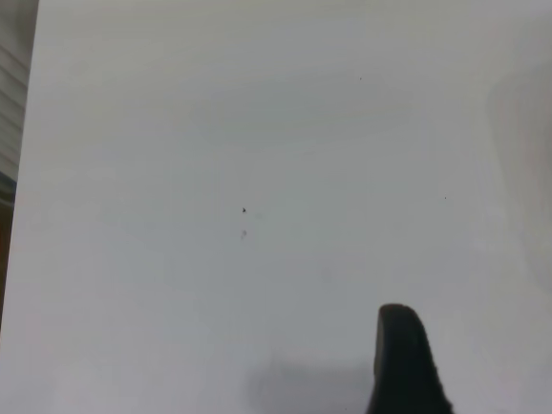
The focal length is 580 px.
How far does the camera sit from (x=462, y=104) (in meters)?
0.47

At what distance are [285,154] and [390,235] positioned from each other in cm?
10.6

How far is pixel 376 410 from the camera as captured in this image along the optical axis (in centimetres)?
8.7

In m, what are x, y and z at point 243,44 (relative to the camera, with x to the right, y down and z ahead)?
(-0.028, -0.140, 0.509)

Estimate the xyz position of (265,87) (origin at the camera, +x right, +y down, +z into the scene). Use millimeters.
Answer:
(-9, -100, 493)

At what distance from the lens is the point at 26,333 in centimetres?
43.8

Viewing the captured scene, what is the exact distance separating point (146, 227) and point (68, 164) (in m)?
0.09

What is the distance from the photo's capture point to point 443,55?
0.49 m

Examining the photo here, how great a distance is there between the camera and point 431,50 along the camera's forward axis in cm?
49.2

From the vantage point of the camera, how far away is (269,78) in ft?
1.62

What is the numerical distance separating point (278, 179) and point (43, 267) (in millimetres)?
192

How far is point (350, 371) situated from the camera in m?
0.41

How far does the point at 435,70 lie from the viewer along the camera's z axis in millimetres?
485

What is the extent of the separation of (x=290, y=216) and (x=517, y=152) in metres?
0.18

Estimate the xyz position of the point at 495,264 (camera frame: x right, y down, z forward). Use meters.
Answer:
(0.161, 0.042, 0.427)

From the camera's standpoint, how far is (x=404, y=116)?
1.551 ft

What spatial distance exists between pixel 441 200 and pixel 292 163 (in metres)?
0.12

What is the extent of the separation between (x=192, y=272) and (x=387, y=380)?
35.9cm
